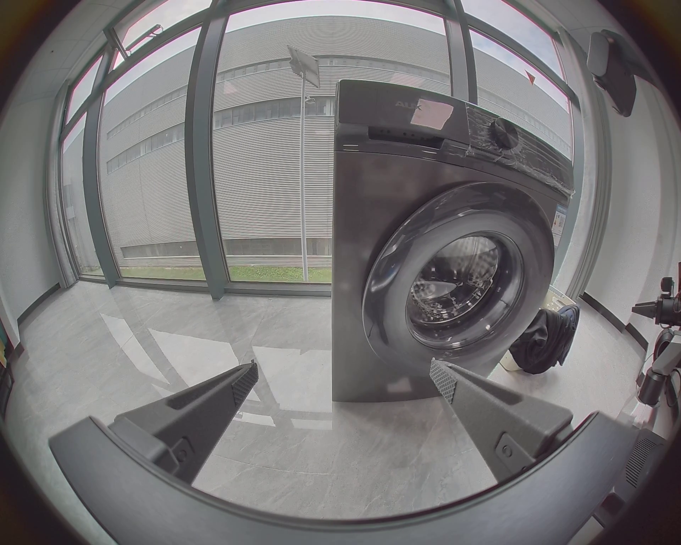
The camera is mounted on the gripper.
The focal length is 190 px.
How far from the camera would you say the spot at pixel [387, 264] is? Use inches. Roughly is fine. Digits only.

12

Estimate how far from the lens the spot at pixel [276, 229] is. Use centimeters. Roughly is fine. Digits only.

105

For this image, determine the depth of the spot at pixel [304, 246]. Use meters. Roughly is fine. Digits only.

1.10

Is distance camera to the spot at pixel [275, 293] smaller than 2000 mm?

yes

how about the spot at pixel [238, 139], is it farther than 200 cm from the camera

no

